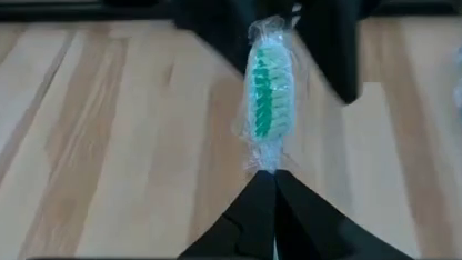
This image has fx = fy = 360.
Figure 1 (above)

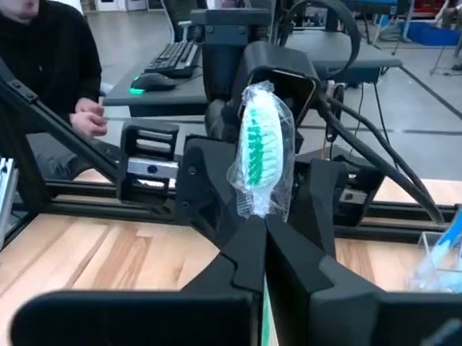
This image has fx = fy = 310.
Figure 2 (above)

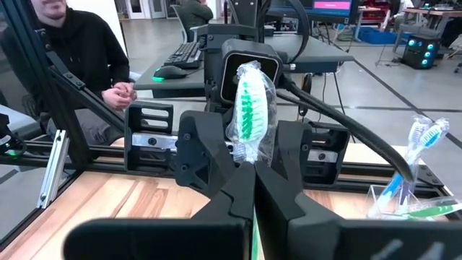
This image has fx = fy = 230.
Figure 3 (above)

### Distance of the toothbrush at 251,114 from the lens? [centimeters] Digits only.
11.7

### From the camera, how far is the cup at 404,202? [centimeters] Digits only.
34.7

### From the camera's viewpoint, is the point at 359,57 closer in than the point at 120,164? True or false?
False

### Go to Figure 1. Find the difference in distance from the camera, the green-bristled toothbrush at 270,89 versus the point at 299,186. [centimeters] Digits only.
2.3

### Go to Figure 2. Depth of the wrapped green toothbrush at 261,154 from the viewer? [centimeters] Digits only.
11.9

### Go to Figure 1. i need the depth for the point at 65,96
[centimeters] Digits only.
38.5

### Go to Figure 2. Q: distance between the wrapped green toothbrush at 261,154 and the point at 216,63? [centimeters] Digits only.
15.5

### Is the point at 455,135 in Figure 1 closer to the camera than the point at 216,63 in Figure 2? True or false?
False

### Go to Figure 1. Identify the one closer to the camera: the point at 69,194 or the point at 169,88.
point at 69,194

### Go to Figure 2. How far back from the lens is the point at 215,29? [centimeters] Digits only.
23.7

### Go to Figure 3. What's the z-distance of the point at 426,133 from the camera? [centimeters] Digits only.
32.8

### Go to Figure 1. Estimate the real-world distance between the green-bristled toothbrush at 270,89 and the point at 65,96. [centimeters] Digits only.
33.1

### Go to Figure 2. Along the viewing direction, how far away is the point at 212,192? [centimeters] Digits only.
18.7

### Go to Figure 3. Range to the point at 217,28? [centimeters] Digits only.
23.6

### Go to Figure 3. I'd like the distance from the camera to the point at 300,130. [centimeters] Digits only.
17.6

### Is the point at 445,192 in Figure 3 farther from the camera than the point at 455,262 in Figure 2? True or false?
True

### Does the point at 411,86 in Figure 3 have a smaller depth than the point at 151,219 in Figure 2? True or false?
False

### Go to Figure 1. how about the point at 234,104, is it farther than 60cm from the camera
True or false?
False

